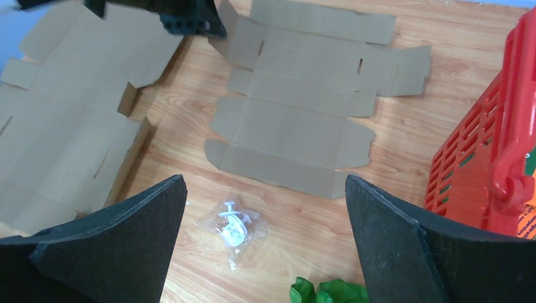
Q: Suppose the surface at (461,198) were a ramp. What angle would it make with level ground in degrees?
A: 85
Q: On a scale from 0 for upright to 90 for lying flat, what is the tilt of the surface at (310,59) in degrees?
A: 90
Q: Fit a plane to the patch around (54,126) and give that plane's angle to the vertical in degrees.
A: 89
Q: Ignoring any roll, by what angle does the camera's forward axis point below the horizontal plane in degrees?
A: 69
